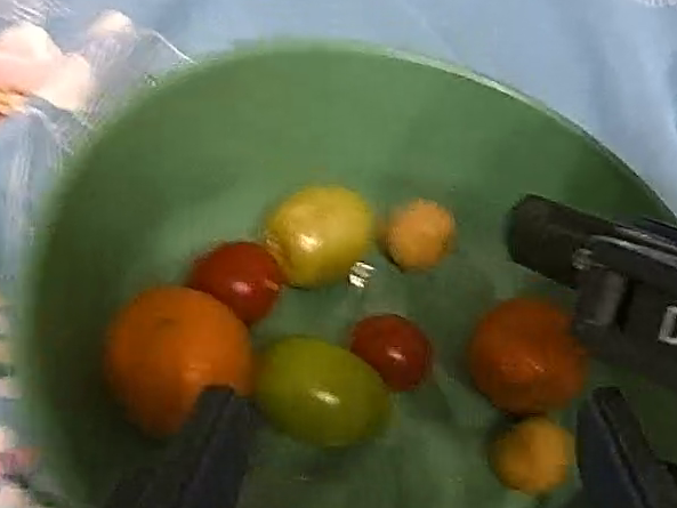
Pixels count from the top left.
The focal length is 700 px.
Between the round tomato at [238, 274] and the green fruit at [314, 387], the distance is 47 mm.
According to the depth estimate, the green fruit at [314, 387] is 200 mm from the camera.
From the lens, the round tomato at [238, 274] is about 220 mm away.
